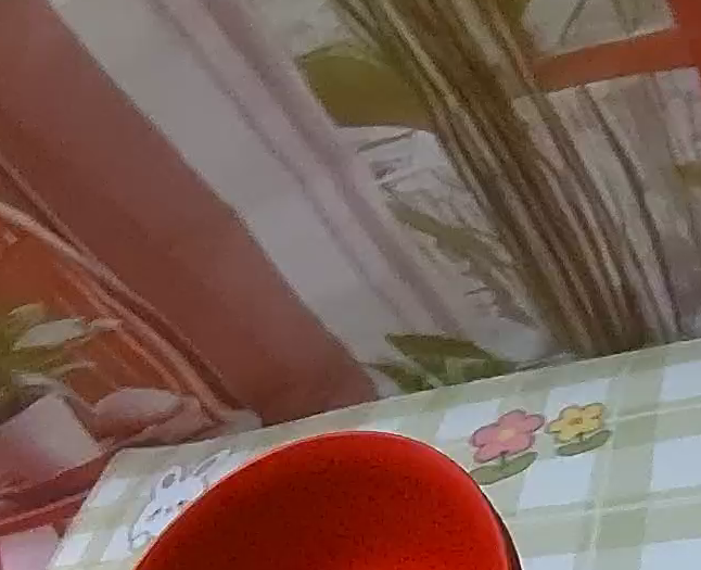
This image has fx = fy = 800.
How far apart, point to point, are the surface at 102,190 and the surface at 684,409? (in centimetres) Use a full sentence.
The Euclidean distance from the surface at 102,190 to the surface at 684,409 measures 37.6 centimetres.

Depth ordering question: the surface at 684,409 in front of the surface at 502,301 relative to the camera?
yes

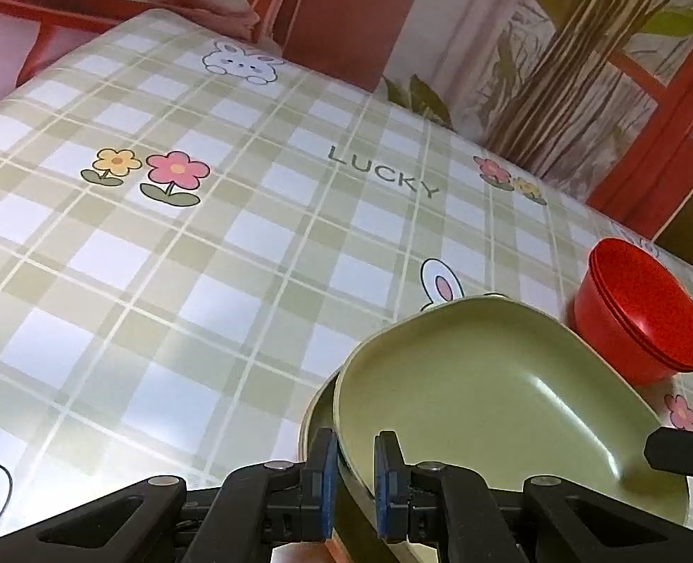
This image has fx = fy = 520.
How far apart, point to point, are the surface at 173,208 and the surface at 170,516? (in centimetres) Use a full sentence.
The Euclidean distance from the surface at 173,208 to the surface at 170,516 measures 23.2 centimetres.

Depth ordering question: the surface at 376,61 in front of the surface at 173,208 relative to the camera?
no

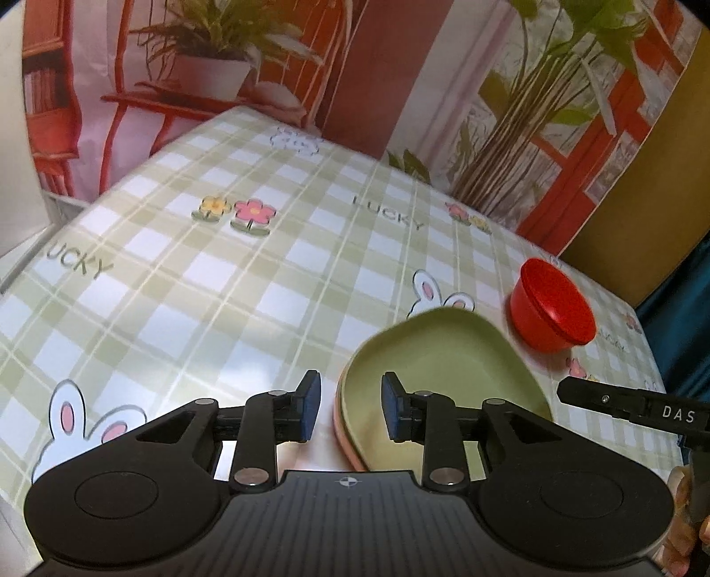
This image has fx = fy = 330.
How far apart, point to point, are the surface at 180,175 and the surface at 415,337? (in centimetres) Use a full sentence.
The Euclidean distance from the surface at 180,175 to the surface at 415,337 measures 28.3 centimetres.

Depth ordering question: the surface at 590,203 in front of the surface at 415,337 relative to the camera?
no

